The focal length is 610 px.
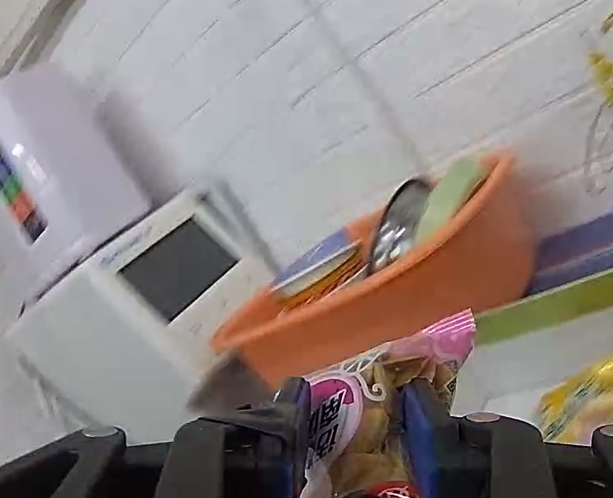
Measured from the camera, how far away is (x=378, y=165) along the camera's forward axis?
2.395 ft

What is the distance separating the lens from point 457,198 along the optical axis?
477mm

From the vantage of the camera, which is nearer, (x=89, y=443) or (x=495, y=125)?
(x=89, y=443)

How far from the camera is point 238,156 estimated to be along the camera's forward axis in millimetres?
842

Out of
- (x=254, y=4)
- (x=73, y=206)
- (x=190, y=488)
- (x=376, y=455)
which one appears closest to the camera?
(x=190, y=488)

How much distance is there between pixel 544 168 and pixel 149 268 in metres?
0.50

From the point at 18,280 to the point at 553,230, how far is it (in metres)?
0.79

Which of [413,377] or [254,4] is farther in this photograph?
[254,4]

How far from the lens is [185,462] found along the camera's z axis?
3.08 inches

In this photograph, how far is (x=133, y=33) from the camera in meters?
0.84

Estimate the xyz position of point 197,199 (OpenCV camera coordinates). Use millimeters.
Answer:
(-158, -71, 883)

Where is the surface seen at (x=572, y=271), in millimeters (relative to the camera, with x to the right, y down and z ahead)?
(245, 21, 533)

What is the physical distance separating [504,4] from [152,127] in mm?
556

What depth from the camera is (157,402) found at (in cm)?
80.0

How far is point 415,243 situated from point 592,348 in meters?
0.16

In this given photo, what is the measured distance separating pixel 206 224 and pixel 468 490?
31.54 inches

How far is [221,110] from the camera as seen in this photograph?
2.683ft

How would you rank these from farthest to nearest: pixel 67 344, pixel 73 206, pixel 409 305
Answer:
pixel 67 344 → pixel 73 206 → pixel 409 305

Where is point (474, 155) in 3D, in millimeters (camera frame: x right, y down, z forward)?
(183, -103, 653)

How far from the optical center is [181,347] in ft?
2.41

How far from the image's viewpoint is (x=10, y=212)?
2.727 feet

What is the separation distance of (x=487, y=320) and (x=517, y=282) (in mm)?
156

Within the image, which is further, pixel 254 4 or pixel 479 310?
pixel 254 4
